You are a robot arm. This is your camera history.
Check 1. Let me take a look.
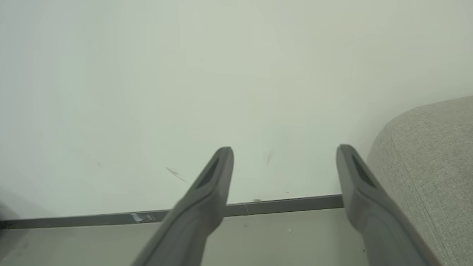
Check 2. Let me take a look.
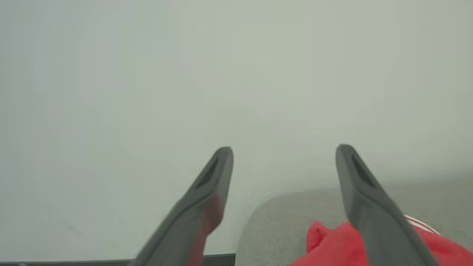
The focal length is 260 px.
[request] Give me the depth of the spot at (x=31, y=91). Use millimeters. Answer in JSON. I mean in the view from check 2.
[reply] {"estimate_mm": 550}
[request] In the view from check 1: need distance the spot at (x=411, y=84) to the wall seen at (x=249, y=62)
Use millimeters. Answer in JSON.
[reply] {"estimate_mm": 293}
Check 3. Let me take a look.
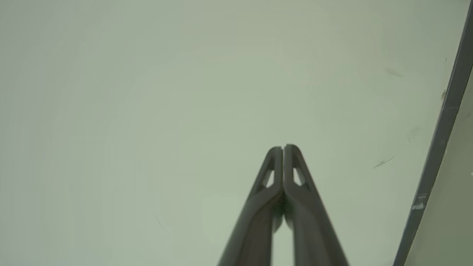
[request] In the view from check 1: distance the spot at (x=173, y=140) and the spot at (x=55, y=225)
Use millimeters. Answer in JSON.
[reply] {"estimate_mm": 638}
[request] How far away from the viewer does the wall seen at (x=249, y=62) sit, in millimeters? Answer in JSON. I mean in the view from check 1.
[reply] {"estimate_mm": 479}
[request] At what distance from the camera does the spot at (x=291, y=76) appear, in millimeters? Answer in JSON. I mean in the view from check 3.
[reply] {"estimate_mm": 536}
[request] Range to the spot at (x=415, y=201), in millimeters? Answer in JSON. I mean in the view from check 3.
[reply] {"estimate_mm": 727}
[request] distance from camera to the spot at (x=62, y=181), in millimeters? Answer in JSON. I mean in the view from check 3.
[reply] {"estimate_mm": 628}
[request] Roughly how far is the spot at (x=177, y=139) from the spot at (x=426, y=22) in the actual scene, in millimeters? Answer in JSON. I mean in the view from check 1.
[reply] {"estimate_mm": 530}
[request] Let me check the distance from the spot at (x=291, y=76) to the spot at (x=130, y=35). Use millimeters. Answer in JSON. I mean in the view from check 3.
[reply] {"estimate_mm": 305}
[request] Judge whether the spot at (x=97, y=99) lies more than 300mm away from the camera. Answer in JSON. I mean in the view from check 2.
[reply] {"estimate": true}
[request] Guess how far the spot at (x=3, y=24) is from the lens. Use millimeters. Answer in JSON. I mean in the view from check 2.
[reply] {"estimate_mm": 489}
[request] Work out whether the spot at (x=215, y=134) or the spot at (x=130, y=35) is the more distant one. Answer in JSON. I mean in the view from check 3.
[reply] {"estimate": "spot at (x=215, y=134)"}
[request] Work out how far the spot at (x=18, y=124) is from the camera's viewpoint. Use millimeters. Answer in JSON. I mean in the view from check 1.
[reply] {"estimate_mm": 708}
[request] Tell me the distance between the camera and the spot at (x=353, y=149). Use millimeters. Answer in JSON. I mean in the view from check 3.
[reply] {"estimate_mm": 659}
